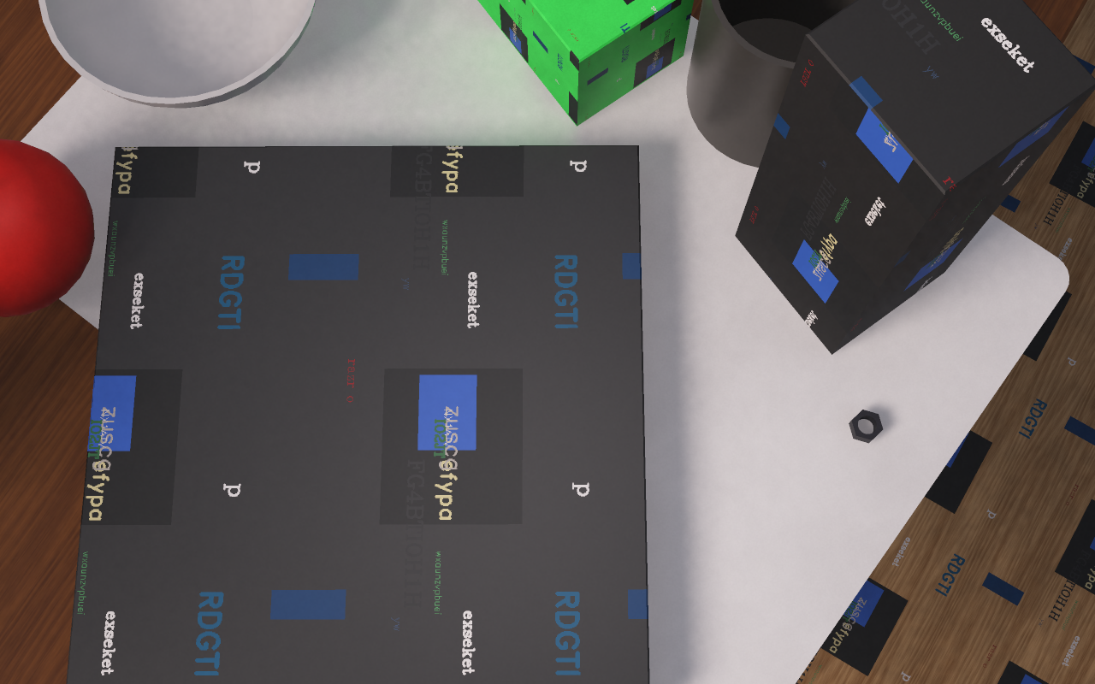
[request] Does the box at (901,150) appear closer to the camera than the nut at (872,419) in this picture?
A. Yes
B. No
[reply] A
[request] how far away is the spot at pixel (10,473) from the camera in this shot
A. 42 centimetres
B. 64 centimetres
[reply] B
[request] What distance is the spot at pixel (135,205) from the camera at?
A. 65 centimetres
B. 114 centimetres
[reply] A
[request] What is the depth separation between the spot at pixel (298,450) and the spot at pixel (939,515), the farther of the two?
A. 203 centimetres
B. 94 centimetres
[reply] B
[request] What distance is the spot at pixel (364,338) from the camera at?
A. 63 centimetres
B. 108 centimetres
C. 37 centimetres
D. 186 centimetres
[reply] A
